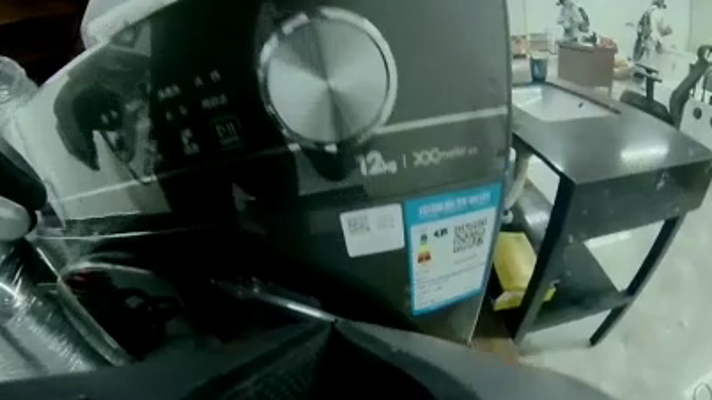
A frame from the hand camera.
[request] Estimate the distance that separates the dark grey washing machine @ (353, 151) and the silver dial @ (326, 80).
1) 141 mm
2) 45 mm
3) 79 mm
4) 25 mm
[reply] 2
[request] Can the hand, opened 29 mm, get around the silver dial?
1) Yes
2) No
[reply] 2
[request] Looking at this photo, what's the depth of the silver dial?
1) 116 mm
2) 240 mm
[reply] 1
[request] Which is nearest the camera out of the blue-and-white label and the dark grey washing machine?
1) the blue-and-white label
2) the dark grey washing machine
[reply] 2
